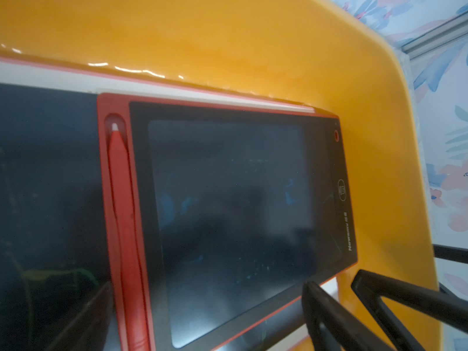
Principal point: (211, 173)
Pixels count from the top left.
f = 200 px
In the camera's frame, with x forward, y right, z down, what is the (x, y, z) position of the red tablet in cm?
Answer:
(13.0, 1.2, 1.7)
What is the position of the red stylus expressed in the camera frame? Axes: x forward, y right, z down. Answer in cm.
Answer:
(10.0, -4.4, 0.6)
